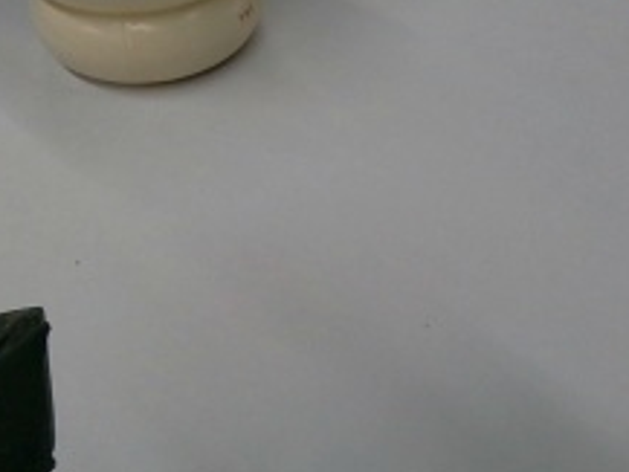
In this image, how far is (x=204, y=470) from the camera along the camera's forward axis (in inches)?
6.51

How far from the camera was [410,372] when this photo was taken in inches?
7.35

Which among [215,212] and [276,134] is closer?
[215,212]

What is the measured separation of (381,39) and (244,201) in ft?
0.41

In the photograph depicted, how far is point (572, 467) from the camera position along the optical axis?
0.547ft

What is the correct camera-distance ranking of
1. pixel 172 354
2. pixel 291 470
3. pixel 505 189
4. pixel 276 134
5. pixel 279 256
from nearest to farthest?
pixel 291 470 → pixel 172 354 → pixel 279 256 → pixel 505 189 → pixel 276 134

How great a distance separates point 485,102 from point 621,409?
0.475 feet

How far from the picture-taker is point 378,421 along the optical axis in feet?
0.58

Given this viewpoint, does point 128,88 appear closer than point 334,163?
No

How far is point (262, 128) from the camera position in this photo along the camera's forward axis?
10.32 inches

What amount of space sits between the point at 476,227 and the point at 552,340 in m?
0.05

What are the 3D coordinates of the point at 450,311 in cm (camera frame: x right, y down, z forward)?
(4.3, 2.4, 20.1)

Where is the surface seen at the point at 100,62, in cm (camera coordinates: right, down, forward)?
(-9.0, -7.3, 26.6)

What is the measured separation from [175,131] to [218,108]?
2.3 centimetres

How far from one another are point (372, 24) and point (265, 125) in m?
0.09

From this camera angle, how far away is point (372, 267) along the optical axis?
0.21 metres

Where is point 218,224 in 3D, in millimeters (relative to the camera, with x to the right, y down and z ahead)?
(-34, -4, 226)

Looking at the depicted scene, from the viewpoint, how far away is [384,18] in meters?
0.32

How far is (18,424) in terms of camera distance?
0.244 ft

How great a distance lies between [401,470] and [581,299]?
0.278 ft

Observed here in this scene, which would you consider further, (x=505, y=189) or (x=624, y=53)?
(x=624, y=53)

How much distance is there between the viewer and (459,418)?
0.580ft

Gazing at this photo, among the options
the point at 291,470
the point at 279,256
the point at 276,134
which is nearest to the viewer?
the point at 291,470
